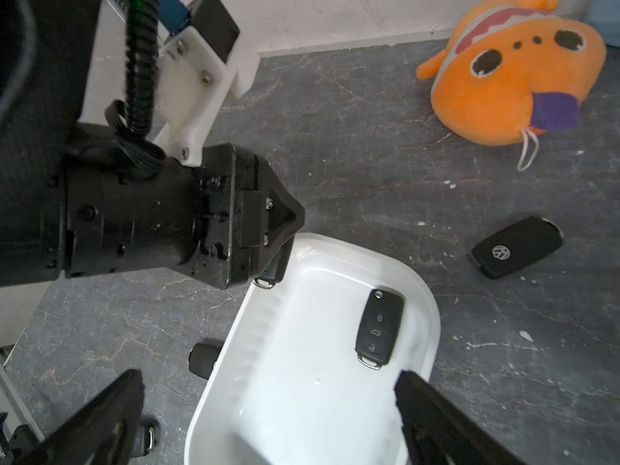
Tell me how far into the scene the badge fob at [516, 247] sits, measured from the camera. Use cm. Digits only.

26.2

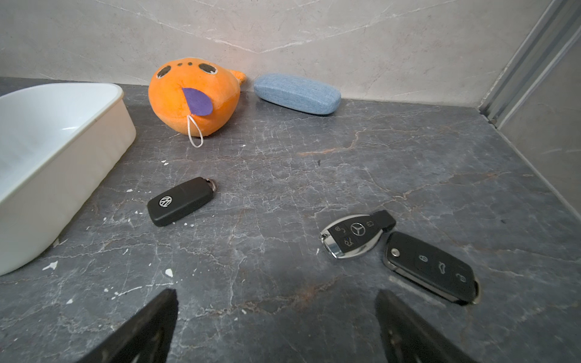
Tell me how far into the scene the blue-grey oblong case at [297, 93] sits, measured from the camera. Use cm. Digits only.

32.5

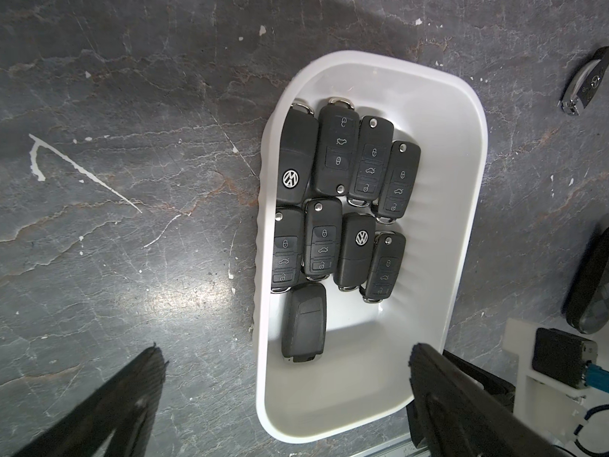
Tell me how far into the scene the box at [472, 198] sits, measured from the camera. Use cm. Digits only.

19.8

